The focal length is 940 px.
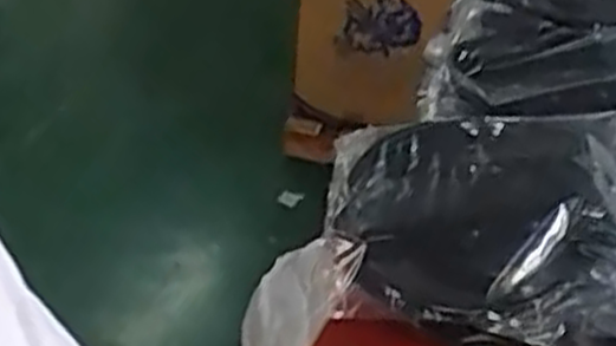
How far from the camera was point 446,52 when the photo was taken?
1.100 meters

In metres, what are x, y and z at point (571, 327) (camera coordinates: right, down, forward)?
(0.217, 0.127, 0.784)

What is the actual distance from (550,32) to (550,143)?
0.298m

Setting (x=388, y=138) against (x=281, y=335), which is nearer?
(x=388, y=138)

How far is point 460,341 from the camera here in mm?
801

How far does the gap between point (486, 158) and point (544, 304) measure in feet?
0.612

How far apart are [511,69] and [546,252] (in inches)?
15.56

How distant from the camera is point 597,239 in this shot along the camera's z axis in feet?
2.606

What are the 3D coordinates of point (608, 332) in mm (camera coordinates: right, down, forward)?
(241, 128, 767)

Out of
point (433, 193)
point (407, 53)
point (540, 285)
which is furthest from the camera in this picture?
point (407, 53)

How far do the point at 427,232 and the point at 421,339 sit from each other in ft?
0.310

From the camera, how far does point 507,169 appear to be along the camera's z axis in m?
0.903

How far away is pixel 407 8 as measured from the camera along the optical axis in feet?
6.572

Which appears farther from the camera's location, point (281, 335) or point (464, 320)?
point (281, 335)

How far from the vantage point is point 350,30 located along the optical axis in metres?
2.137

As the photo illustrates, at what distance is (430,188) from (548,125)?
5.00 inches

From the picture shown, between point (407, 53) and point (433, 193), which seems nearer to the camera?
point (433, 193)

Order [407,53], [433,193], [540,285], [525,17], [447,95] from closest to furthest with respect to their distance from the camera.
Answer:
[540,285] → [433,193] → [447,95] → [525,17] → [407,53]

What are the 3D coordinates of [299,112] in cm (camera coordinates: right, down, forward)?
(-2.1, -15.3, 238.5)

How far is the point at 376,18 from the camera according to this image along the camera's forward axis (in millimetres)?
2054

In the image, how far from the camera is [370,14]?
2080mm

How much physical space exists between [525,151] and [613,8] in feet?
1.674

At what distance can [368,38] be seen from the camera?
2.106 meters
